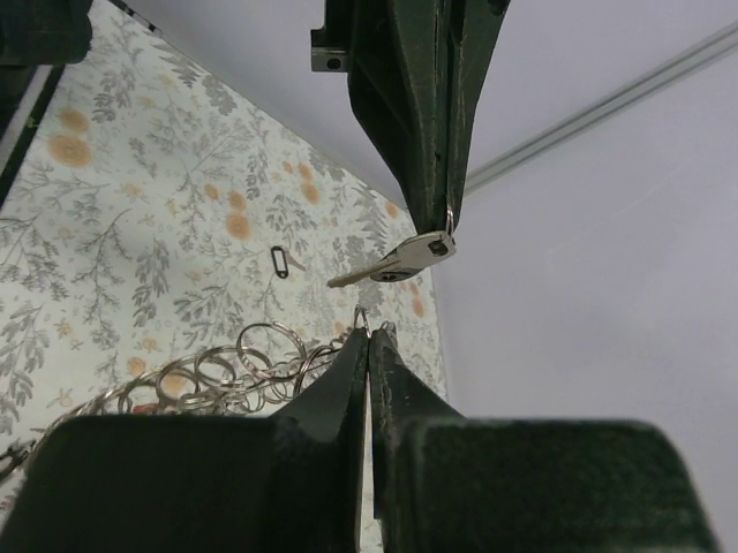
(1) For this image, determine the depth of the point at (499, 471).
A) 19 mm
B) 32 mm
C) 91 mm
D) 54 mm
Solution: B
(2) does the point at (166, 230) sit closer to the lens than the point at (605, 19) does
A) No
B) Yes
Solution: B
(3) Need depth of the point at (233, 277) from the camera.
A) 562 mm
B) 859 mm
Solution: A
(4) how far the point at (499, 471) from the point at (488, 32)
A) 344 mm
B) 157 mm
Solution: B
